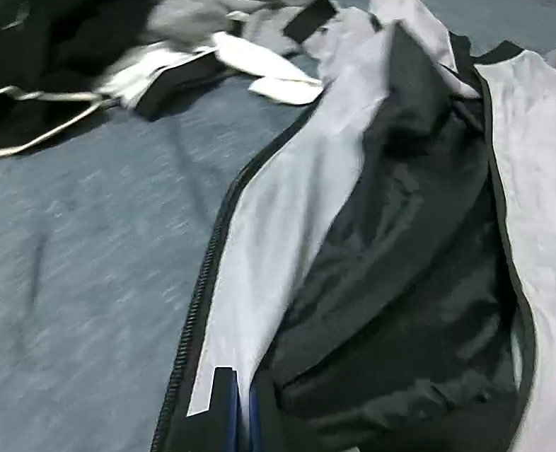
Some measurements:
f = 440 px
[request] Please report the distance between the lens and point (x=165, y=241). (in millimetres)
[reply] roughly 323 mm
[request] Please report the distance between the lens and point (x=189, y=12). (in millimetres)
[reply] roughly 457 mm
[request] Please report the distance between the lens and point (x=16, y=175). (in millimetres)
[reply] roughly 378 mm
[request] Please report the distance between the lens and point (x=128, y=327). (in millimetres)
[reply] roughly 272 mm
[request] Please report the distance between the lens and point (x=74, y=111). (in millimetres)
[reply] roughly 414 mm
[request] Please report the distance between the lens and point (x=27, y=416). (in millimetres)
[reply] roughly 225 mm
